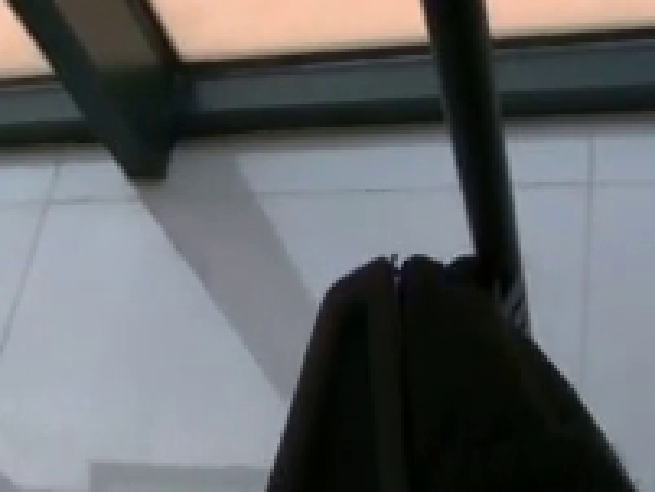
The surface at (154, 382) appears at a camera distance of 1.34 meters.
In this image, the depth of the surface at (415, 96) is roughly 1.33 meters.
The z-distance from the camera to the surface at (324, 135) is 1.41 meters.
